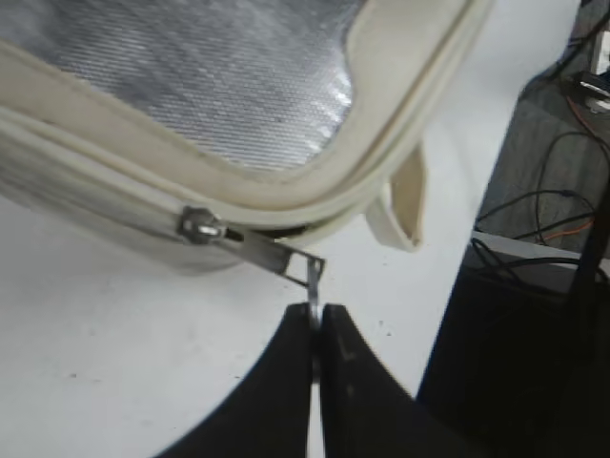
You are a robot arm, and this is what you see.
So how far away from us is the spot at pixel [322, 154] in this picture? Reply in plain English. The spot at pixel [322, 154] has a depth from the camera of 0.130 m.
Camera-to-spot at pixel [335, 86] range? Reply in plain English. From the viewpoint of this photo, the spot at pixel [335, 86] is 0.134 m away.
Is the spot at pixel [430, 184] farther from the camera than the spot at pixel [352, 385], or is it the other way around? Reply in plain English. In this photo, of the spot at pixel [430, 184] and the spot at pixel [352, 385], the more distant one is the spot at pixel [430, 184].
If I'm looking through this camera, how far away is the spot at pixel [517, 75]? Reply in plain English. The spot at pixel [517, 75] is at a depth of 0.329 m.
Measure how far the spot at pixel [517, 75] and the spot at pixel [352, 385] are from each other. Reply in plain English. Measured point to point, the spot at pixel [517, 75] and the spot at pixel [352, 385] are 0.311 m apart.
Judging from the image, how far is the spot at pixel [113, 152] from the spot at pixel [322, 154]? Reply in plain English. The vector from the spot at pixel [113, 152] to the spot at pixel [322, 154] has a length of 0.054 m.
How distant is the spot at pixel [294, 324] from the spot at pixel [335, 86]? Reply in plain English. The spot at pixel [335, 86] and the spot at pixel [294, 324] are 0.069 m apart.
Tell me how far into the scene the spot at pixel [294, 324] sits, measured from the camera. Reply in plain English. Looking through the camera, the spot at pixel [294, 324] is about 0.104 m away.
